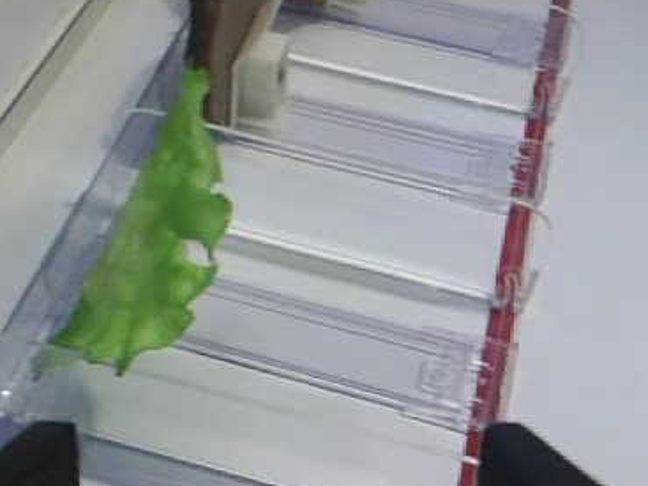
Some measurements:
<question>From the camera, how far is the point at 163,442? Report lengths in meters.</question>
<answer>Around 0.302m.</answer>
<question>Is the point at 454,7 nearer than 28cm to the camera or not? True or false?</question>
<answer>False.</answer>
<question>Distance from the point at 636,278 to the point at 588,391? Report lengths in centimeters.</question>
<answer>Just about 6.4cm.</answer>
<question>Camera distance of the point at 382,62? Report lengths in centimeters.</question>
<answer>44.6cm, roughly.</answer>
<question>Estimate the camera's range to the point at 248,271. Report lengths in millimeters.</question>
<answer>About 354mm.</answer>
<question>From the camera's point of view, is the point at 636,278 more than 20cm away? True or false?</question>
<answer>True.</answer>
